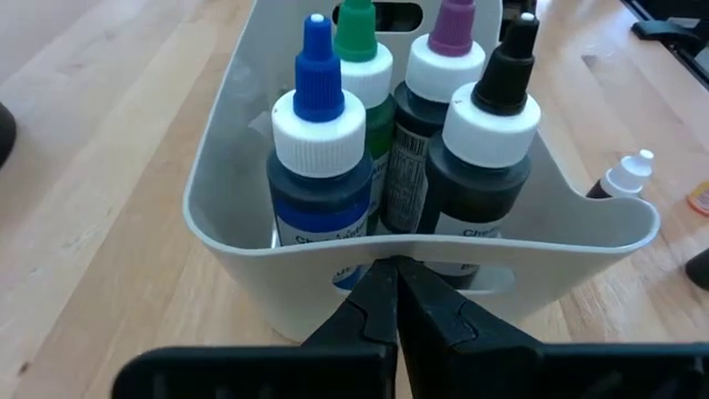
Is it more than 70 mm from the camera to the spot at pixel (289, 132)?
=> Yes.
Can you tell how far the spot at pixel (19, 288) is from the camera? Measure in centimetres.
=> It's roughly 17.0 cm from the lens.
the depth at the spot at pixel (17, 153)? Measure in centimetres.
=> 22.6 cm from the camera.
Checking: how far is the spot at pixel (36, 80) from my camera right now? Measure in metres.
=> The camera is 0.277 m from the spot at pixel (36, 80).
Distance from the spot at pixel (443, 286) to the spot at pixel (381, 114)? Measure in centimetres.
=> About 7.9 cm.
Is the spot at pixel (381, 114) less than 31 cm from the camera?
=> Yes.
